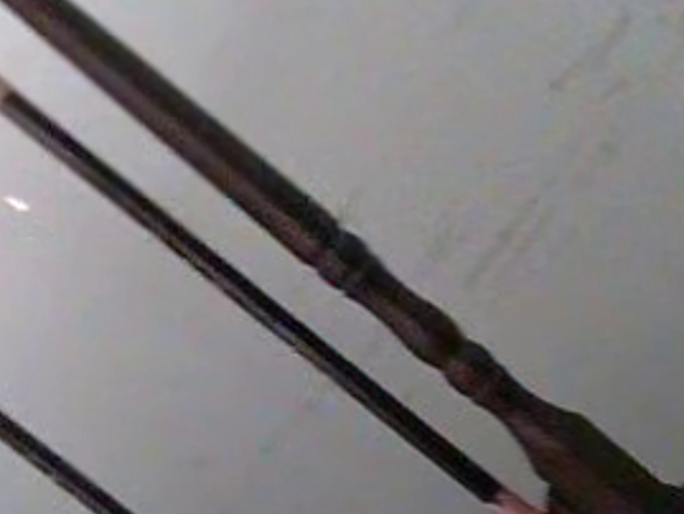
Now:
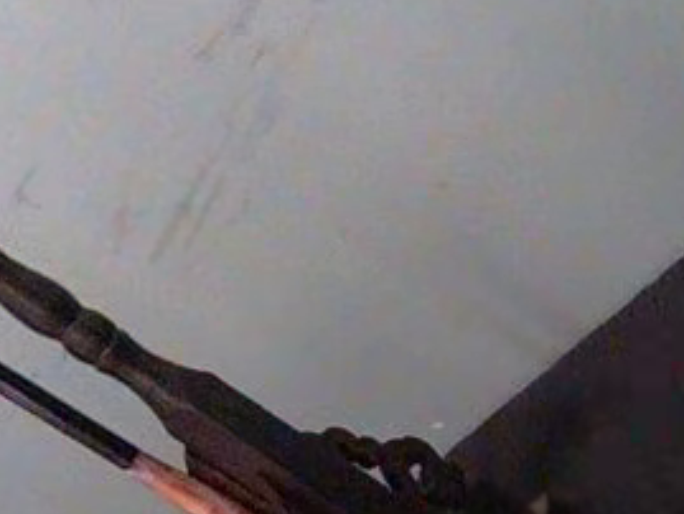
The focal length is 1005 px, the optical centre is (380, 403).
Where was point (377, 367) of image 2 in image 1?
[683, 413]
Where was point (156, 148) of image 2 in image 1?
[489, 176]
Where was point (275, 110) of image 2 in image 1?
[621, 145]
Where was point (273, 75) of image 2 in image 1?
[624, 109]
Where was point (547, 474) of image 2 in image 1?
out of view
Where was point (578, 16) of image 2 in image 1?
out of view
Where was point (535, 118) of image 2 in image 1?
out of view
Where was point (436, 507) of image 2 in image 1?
out of view
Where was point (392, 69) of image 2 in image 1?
out of view
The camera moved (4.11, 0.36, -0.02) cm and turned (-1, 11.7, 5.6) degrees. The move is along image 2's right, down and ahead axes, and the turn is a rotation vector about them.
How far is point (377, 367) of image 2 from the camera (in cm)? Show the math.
In image 1: (683, 413)
Lens distortion: small
Without the rotation = (683, 413) rotated by (1, -11.7, -5.6) degrees = (468, 377)
Parallax in x = 468 - 377 = 91 px
Pixels from centre = 468 - 380 = 88 px
Depth = (focal length × move right - pixels from centre × move ahead) / parallax = (1005 × 4.11 - 88 × (-0.02)) / 91 = (4130.55 - (-1.76)) / 91 = 4132.31 / 91 = 45.4 cm
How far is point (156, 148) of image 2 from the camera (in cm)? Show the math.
In image 1: (489, 176)
Lens distortion: small
Without the rotation = (489, 176) rotated by (1, -11.7, -5.6) degrees = (260, 158)
Parallax in x = 260 - 156 = 104 px
Pixels from centre = 260 - 380 = -120 px
Depth = (focal length × move right - pixels from centre × move ahead) / parallax = (1005 × 4.11 - (-120) × (-0.02)) / 104 = (4130.55 - 2.4) / 104 = 4128.15 / 104 = 39.7 cm
